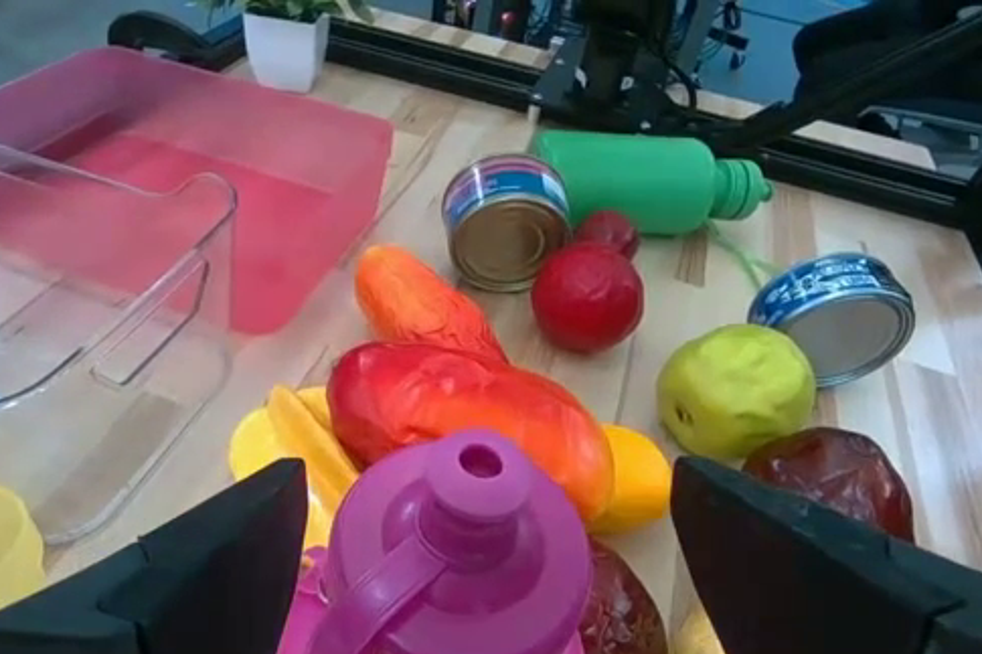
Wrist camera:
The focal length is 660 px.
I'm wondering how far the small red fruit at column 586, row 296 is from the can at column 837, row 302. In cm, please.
14.0
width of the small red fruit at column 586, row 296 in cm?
6.5
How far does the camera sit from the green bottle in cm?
47.6
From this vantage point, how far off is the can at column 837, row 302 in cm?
36.7
